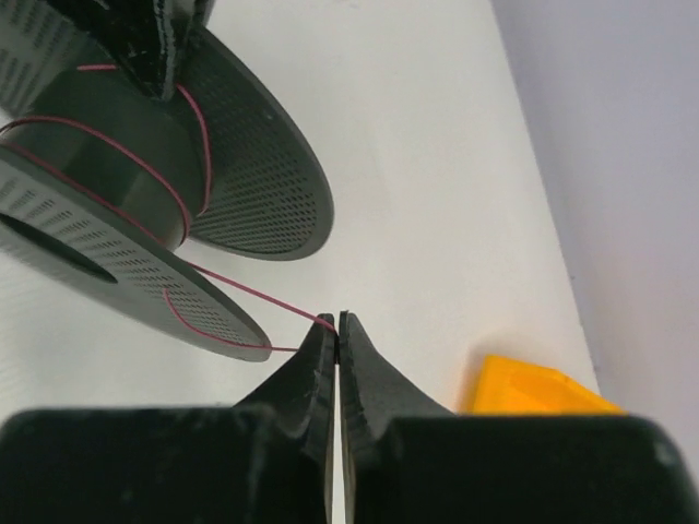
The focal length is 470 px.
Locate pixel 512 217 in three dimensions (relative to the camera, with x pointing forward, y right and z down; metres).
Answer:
(0.562, 0.193, -0.052)

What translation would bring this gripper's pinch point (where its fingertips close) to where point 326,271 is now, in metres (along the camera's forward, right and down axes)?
(0.268, -0.017, -0.011)

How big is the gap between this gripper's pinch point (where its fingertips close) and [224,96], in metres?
0.083

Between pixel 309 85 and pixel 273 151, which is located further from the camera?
pixel 309 85

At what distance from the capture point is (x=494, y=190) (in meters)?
0.550

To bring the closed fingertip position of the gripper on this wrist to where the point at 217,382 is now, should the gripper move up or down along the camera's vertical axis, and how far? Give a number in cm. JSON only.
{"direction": "down", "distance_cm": 7.2}

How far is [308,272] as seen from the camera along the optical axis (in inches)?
16.05

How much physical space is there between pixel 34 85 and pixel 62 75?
0.037 metres

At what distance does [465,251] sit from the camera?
51.3cm

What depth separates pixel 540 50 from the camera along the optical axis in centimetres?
58.1

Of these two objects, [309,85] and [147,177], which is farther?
[309,85]

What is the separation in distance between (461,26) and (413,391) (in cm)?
57.1

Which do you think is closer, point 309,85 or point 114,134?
point 114,134

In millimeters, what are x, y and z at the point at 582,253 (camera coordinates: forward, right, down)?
(596, 293, -10)

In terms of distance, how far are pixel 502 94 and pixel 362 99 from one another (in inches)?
8.64

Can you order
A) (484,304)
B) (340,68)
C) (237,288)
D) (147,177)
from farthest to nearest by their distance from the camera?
(484,304), (340,68), (237,288), (147,177)

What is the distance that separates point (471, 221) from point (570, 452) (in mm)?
509

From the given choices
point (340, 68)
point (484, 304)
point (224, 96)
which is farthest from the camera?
point (484, 304)

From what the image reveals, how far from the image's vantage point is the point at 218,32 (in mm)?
389

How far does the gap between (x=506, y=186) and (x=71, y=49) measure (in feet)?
1.599

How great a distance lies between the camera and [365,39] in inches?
18.61

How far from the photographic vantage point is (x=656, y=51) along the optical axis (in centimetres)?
48.2

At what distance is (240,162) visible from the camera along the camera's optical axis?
190mm

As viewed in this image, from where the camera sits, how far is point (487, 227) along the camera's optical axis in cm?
53.6

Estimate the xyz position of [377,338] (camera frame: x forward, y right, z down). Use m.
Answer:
(0.438, 0.026, 0.072)

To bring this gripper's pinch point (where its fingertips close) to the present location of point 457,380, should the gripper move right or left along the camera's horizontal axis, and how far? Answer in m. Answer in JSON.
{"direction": "right", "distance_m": 0.114}

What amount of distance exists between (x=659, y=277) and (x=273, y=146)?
0.525 m
